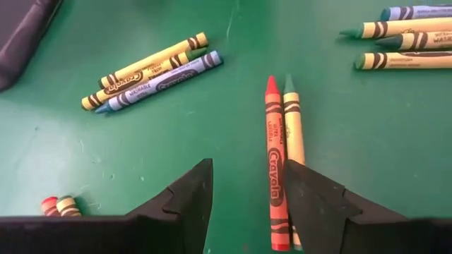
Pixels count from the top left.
Query: Gripper should close in on the yellow-green crayon seen at (292, 127). Down or up in the image?
Result: Up.
Query: Is the red crayon seen at (274, 162) left of the claw? Reply YES or NO.
Result: NO.
Query: Which way along the left-right axis of the frame is the hand from the yellow-green crayon seen at (292, 127)?
Result: Left.
